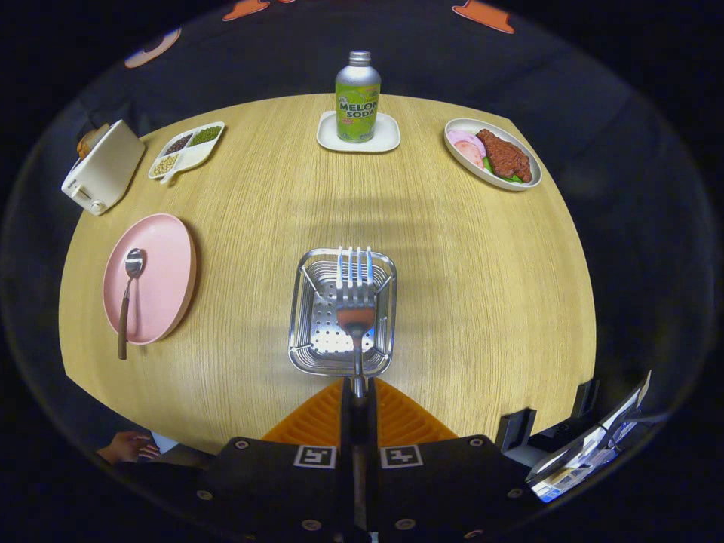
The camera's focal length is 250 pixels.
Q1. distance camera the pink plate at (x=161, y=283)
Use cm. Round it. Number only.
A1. 26

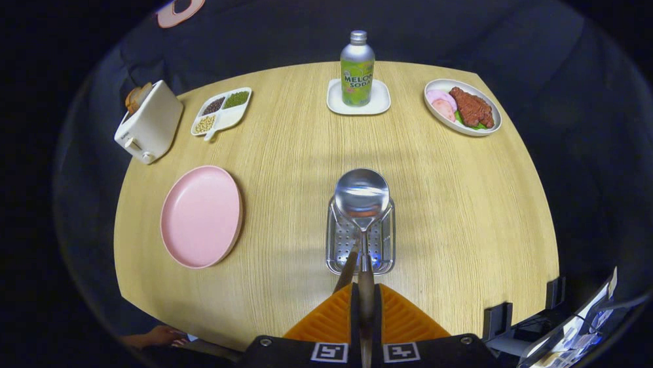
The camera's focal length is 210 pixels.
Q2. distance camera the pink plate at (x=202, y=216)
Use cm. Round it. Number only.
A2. 36

